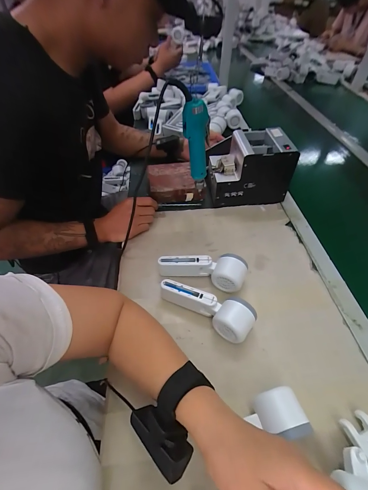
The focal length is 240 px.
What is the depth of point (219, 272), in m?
0.447
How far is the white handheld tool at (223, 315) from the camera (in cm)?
42.9
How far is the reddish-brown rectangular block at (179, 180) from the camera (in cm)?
67.7
